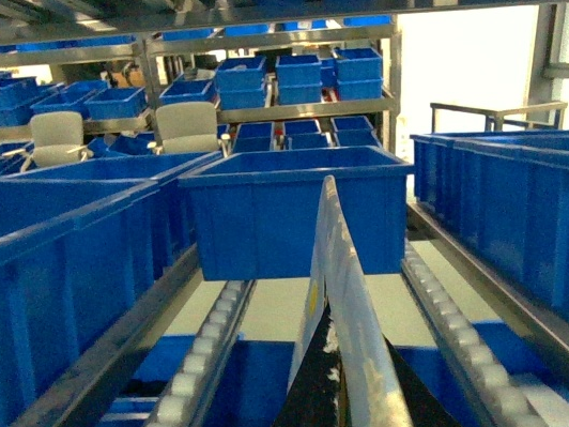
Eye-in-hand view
[INFO] the spot at (557, 278) camera range: 420 mm.
[INFO] closest between the spot at (487, 407) and the spot at (387, 207): The spot at (487, 407).
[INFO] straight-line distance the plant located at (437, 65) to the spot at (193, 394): Not in this picture.
[INFO] farther of the conveyor located at (198, 366) and the spot at (50, 291): The conveyor located at (198, 366).
